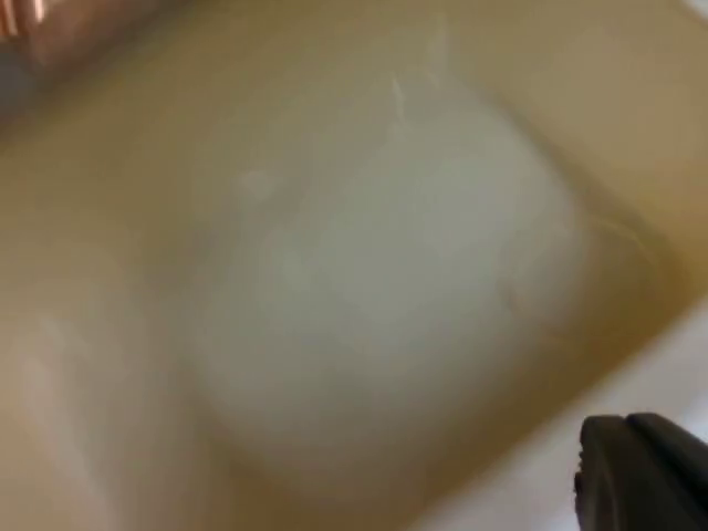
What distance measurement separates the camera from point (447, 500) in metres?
0.298

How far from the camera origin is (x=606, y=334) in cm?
32.1

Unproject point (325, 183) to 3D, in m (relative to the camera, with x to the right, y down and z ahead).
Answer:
(-0.017, -0.051, 0.367)

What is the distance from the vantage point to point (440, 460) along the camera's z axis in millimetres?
307

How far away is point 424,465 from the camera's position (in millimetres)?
308

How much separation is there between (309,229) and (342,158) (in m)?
0.045

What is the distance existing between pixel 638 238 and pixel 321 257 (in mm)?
157

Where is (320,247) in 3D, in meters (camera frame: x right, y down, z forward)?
(-0.020, -0.016, 0.353)

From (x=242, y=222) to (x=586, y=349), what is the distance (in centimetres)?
18.7

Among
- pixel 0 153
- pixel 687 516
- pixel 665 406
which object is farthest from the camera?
pixel 0 153

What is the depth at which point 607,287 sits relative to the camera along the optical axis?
1.079 feet

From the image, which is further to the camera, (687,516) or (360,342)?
(360,342)

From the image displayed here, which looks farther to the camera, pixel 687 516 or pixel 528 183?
pixel 528 183

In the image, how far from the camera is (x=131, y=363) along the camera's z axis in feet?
1.127

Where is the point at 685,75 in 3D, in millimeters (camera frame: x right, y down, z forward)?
(173, -107, 362)

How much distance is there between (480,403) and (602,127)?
0.523ft

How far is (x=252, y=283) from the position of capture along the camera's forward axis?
1.152ft

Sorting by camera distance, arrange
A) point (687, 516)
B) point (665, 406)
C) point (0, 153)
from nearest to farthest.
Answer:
point (687, 516) → point (665, 406) → point (0, 153)

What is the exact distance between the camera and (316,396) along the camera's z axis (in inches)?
12.84

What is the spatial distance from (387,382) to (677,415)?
0.128m

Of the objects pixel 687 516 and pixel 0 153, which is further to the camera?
pixel 0 153

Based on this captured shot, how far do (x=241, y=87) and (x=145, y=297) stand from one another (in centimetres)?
13.7

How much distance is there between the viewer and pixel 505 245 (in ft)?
1.126
